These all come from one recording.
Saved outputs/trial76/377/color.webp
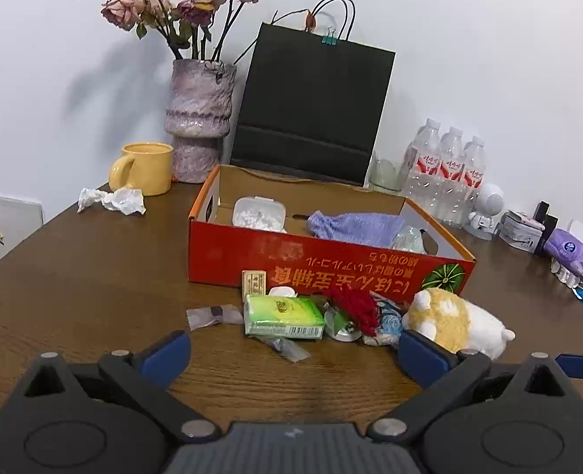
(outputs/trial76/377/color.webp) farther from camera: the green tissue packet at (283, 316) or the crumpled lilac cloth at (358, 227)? the crumpled lilac cloth
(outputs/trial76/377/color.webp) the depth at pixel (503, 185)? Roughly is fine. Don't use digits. seven hundred twenty millimetres
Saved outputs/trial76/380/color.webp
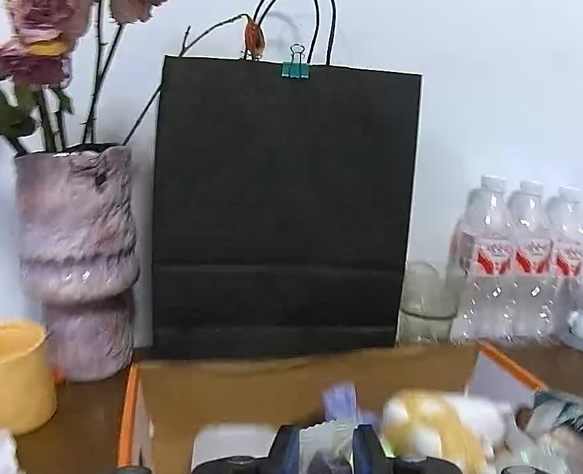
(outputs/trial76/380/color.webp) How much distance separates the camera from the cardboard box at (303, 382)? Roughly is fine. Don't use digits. four hundred eighteen millimetres
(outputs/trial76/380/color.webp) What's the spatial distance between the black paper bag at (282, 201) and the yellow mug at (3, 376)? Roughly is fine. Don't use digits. three hundred four millimetres
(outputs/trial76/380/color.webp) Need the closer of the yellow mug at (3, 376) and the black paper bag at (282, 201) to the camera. the yellow mug
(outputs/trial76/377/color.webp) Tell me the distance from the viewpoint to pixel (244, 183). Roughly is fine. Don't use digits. five hundred fourteen millimetres
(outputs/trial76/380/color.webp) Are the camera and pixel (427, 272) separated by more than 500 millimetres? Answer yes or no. yes
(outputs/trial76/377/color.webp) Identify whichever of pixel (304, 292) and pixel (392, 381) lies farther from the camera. pixel (304, 292)
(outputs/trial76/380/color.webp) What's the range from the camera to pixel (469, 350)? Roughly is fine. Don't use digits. four hundred fifty-five millimetres
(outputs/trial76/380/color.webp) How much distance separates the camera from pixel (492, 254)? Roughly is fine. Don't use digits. five hundred eighty-two millimetres
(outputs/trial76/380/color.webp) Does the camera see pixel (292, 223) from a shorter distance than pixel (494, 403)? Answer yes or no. no
